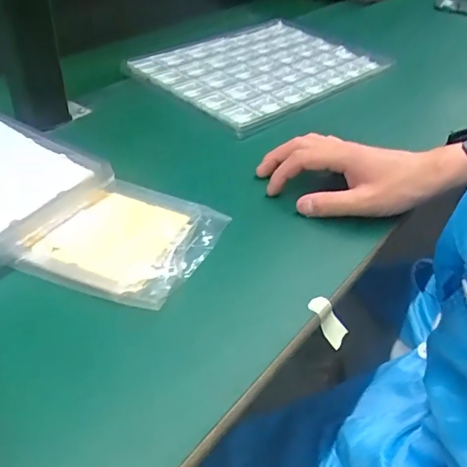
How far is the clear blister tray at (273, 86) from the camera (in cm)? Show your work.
Opposite edges: (124, 69), (389, 62)
Actual size ≈ 36.2 cm
Size in the image = sqrt((389 - 124)^2 + (69 - 62)^2) = 265 px
Focal length ≈ 480 px
Depth = focal length * actual size / size in the image = 480 * 36.2 / 265 = 65.6 cm
